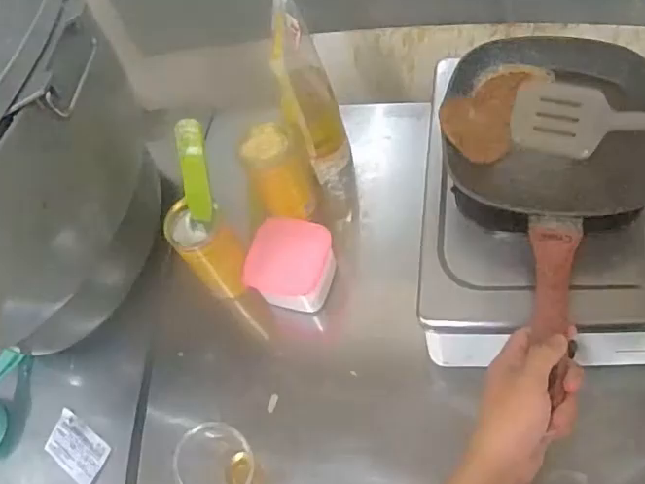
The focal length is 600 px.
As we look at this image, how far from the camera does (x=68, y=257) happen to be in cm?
70.5

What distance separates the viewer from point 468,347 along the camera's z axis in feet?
2.067

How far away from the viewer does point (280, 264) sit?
0.714m

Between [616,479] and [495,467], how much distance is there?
0.246 meters

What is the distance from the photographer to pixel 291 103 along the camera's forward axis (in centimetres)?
68.8

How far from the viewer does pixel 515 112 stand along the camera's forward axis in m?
0.626

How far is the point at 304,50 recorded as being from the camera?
2.274 ft

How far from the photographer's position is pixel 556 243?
0.519 meters

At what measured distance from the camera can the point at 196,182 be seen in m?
0.655

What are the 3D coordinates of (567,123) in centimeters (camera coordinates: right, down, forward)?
(25.7, -12.8, 59.0)

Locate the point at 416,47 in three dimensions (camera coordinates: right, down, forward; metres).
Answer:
(0.152, -0.332, 0.971)

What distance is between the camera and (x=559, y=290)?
50.3 centimetres

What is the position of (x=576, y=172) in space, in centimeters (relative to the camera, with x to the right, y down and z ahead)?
(25.6, -7.2, 56.6)
